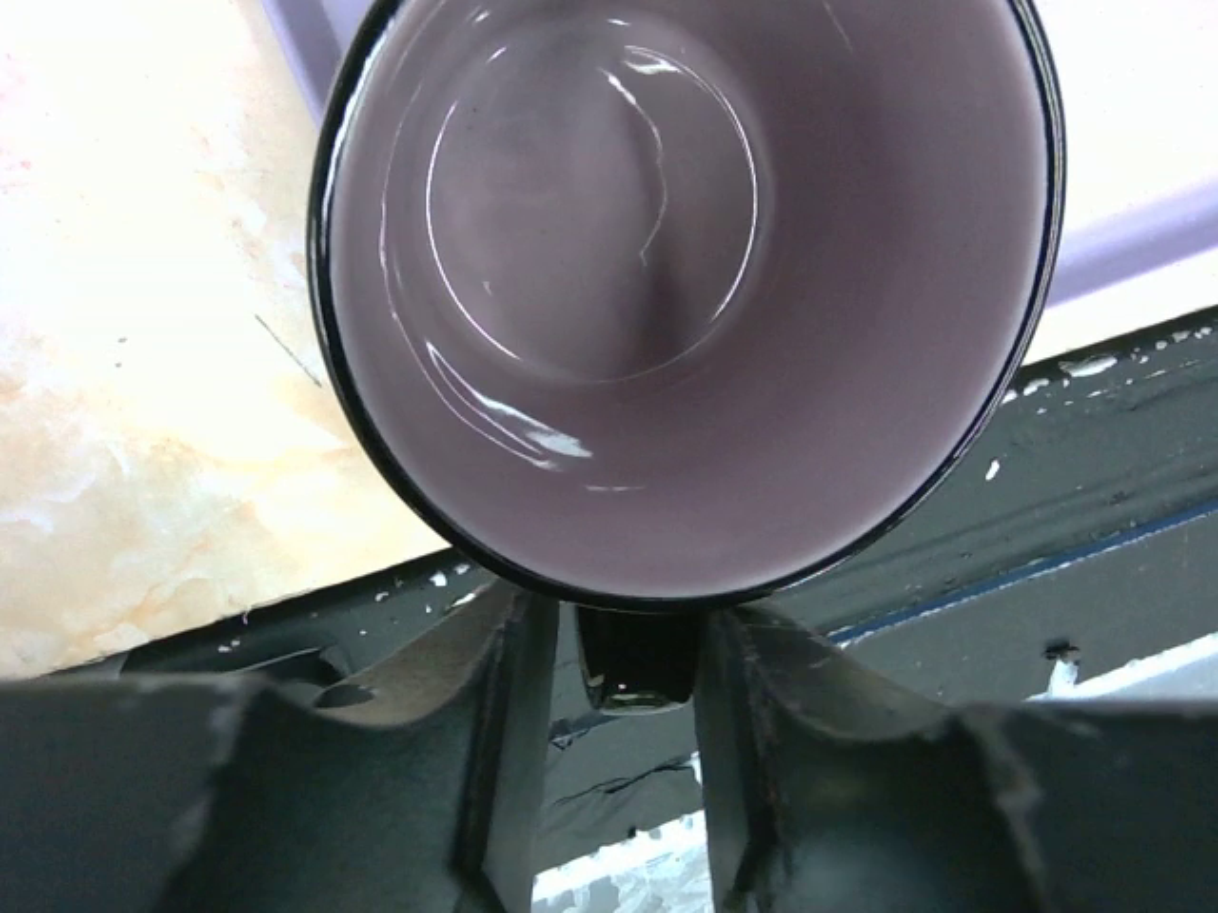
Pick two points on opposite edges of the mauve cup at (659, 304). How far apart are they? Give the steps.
Physical size ≈ 8.6 cm
Edge pixels: (314, 304), (1040, 304)
Size in the image = 1040 - 314 = 726 px
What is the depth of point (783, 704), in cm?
6.8
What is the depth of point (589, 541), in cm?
10.1
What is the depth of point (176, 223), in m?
0.148
